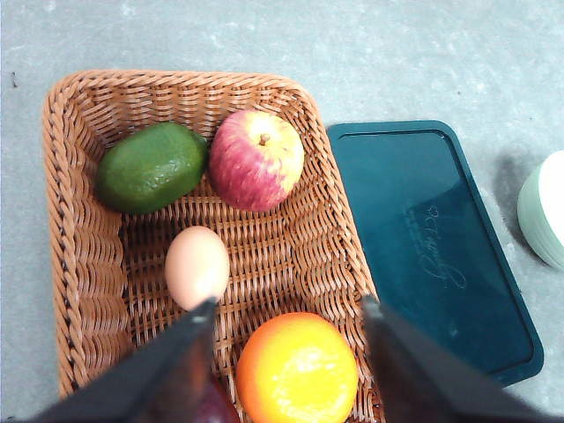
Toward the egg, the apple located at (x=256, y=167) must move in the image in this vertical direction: down.
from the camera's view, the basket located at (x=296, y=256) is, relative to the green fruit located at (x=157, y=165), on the right.
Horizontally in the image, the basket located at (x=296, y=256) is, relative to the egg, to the right.
